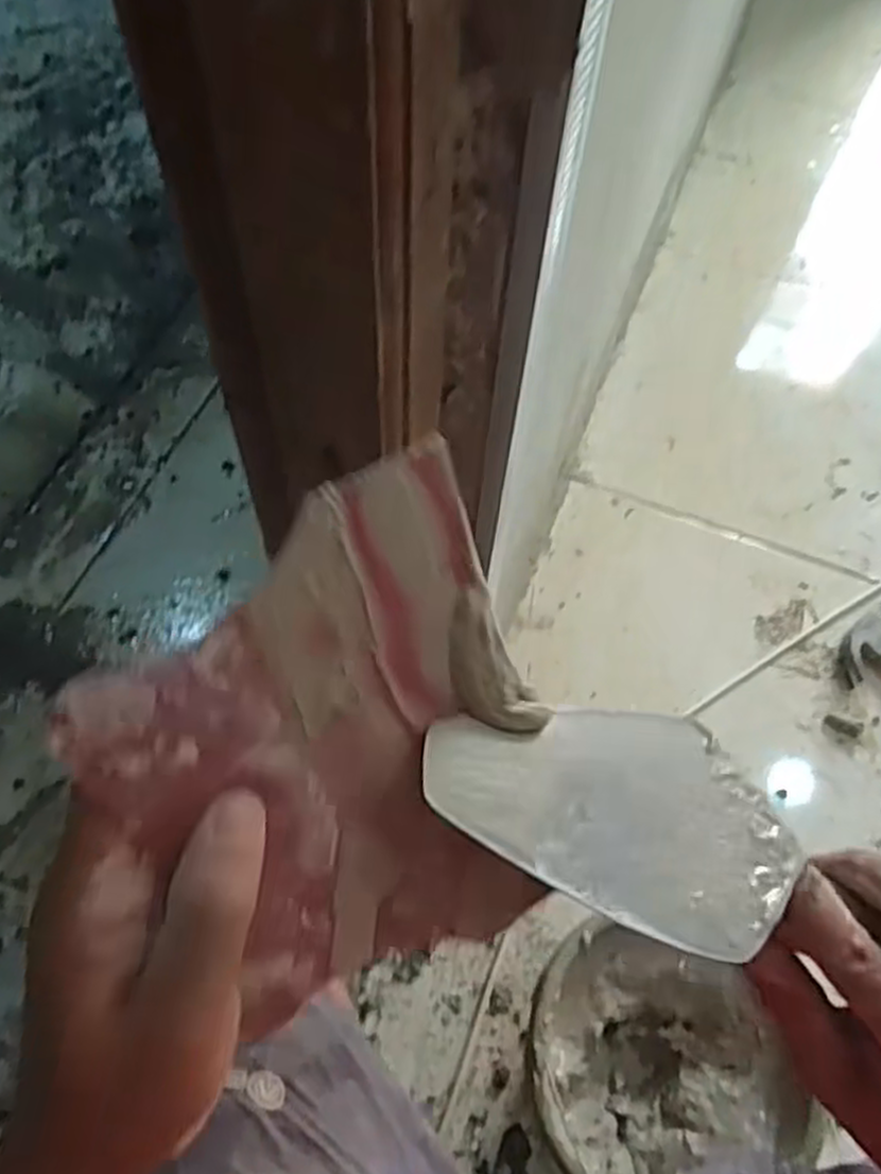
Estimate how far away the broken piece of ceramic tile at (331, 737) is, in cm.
26.3
